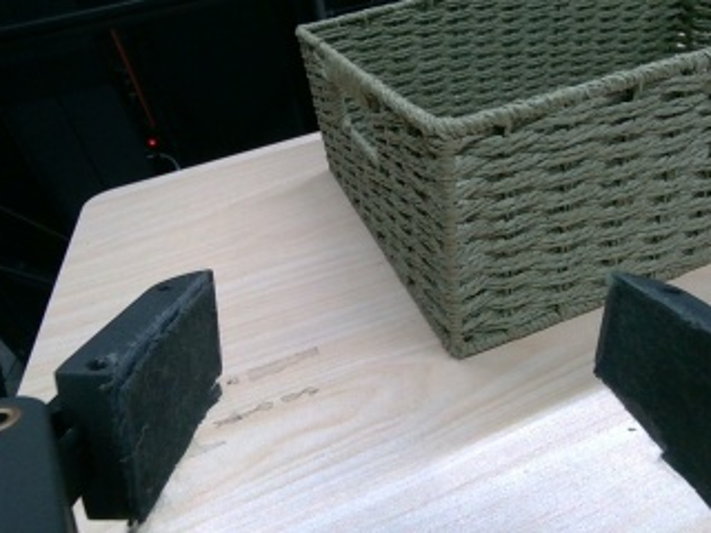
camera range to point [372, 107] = 24.2 centimeters.
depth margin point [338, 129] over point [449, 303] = 12.4 centimeters.
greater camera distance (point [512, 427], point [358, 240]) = Point [358, 240].
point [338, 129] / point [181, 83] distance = 83.4 centimeters.
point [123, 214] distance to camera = 44.5 centimeters.
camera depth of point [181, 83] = 104.0 centimeters.
